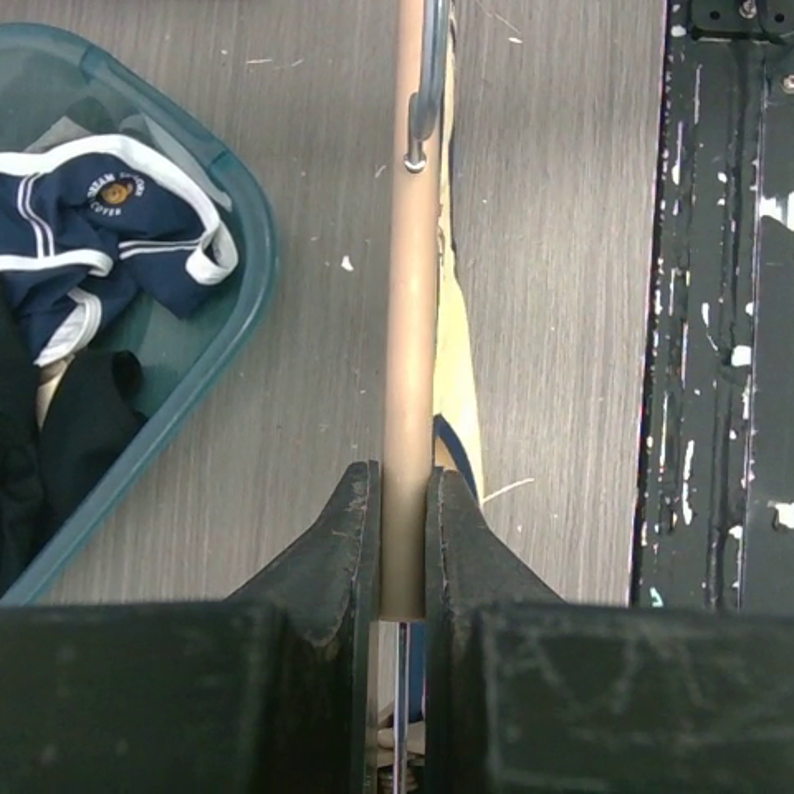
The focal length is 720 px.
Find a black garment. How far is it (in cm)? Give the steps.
Location: (95, 422)
Endpoints: (46, 523), (124, 351)
Apparent size = sqrt((124 - 46)**2 + (523 - 351)**2) = 189 px
Actual size ~ 10.6 cm
Depth = focal length * actual size / apparent size = 720 * 10.6 / 189 = 40.4 cm
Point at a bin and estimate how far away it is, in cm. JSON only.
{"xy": [12, 75], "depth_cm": 42.1}
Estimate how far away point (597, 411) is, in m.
0.441
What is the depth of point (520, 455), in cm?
44.1
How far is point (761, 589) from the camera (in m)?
0.420
